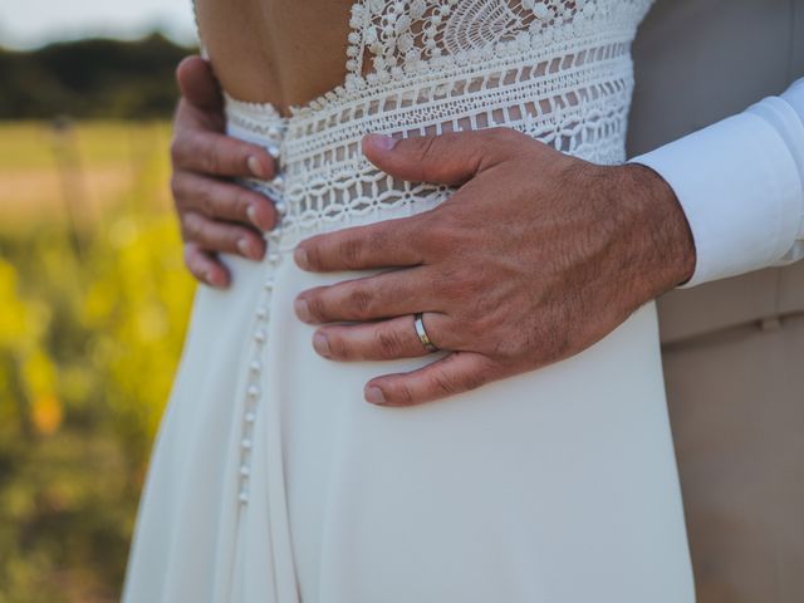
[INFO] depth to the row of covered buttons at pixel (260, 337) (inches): 24.7
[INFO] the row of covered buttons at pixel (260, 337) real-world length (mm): 190
